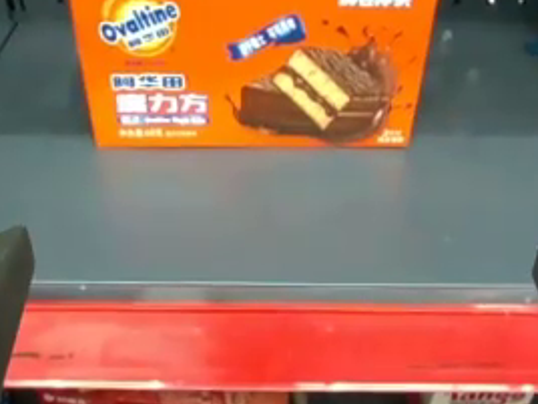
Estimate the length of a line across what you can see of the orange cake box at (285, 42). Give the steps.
Actual span: about 18.0 cm
Edge pixels: (77, 42), (428, 42)
Apparent span = 428 - 77 = 351 px
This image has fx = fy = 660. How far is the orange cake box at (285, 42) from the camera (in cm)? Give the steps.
Distance from the camera = focal length * actual span / apparent span = 660 * 18.0 / 351 = 33.8 cm
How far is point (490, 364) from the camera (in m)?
0.28
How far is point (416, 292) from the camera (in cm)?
28.0
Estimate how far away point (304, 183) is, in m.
0.34
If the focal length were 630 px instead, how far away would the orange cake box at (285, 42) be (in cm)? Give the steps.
Distance from the camera = focal length * actual span / apparent span = 630 * 18.0 / 351 = 32.3 cm
